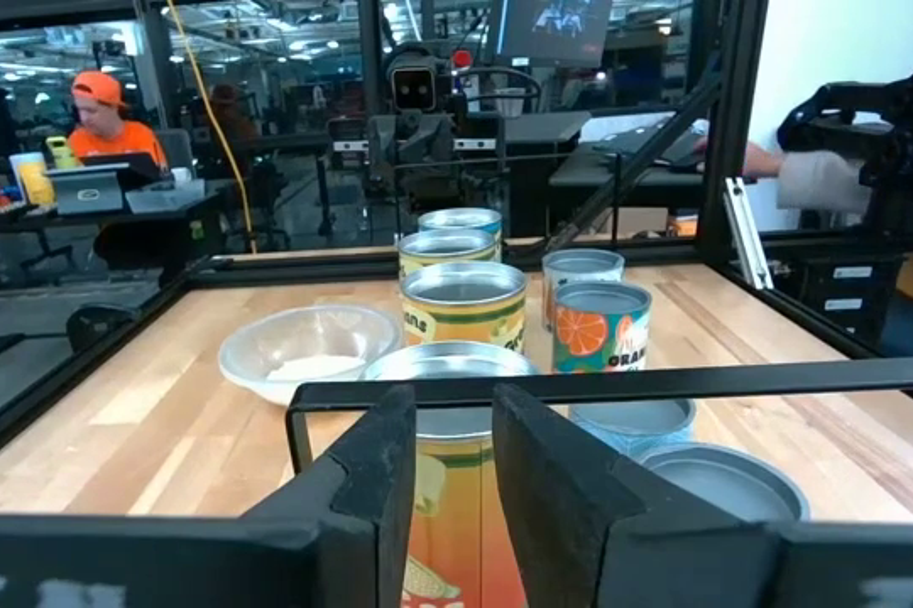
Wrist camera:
(1) Does the blue-sided can at [601, 309] lie closer than 30 inches to the tips of the claw?
Solution: Yep
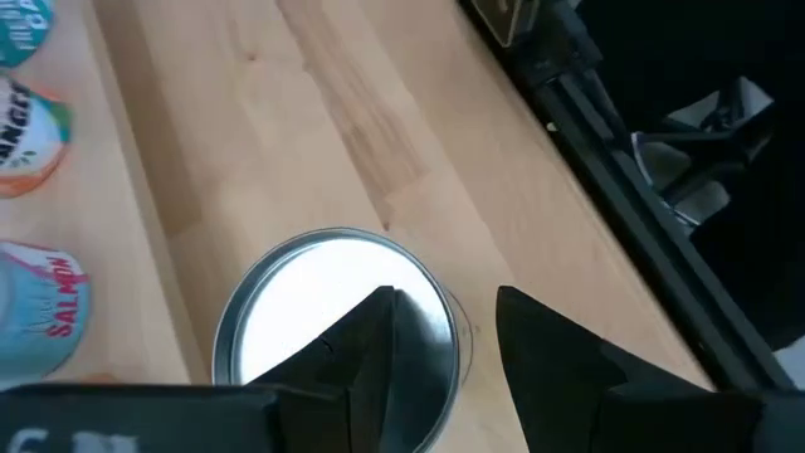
(2) Does the orange-print can at [34, 117] lie closer than 6 inches to the tips of the claw?
Solution: Nope
